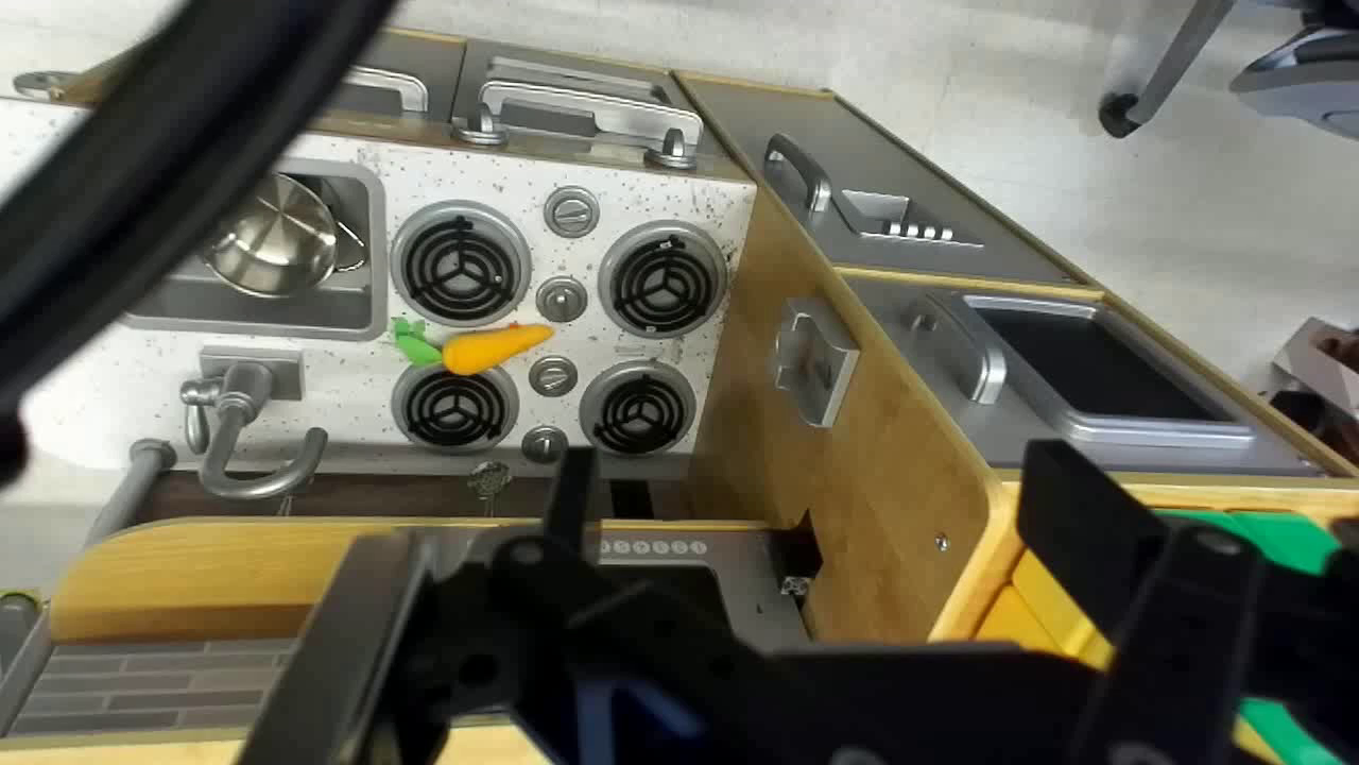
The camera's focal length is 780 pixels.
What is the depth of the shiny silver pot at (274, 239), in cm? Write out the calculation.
Actual size ≈ 12.1 cm
Opposite edges: (242, 292), (321, 200)
Size in pixels = sqrt((321 - 242)^2 + (292 - 200)^2) = 121 px
Depth = focal length * actual size / size in pixels = 780 * 12.1 / 121 = 78.0 cm
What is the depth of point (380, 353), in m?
0.803
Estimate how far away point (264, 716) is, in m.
0.083
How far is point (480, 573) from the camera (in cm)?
11.7
